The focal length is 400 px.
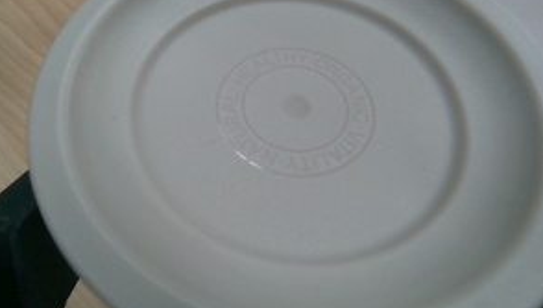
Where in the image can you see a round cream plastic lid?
(309, 137)

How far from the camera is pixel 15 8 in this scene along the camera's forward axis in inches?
10.49

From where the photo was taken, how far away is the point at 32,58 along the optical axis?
0.242 m

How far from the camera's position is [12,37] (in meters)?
0.250

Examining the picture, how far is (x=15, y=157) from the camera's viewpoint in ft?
0.663

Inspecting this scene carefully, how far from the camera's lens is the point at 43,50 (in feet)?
0.810

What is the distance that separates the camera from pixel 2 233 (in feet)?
0.196

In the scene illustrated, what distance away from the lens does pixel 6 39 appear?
24.9cm
